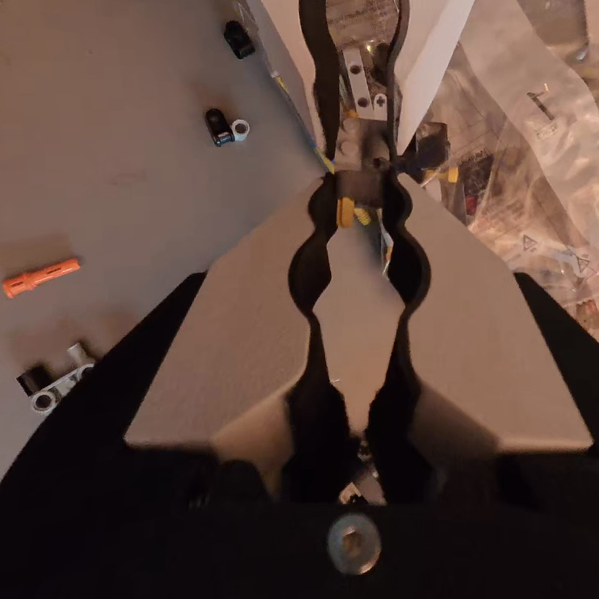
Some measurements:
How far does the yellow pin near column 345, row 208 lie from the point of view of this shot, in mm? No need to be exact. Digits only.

127

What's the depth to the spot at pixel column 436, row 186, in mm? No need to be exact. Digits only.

208

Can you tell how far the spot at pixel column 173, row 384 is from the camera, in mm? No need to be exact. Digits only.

77

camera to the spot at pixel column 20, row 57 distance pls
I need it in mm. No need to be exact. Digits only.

185

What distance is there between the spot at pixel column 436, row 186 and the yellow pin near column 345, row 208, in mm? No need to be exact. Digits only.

101

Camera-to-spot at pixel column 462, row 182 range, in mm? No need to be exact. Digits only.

212

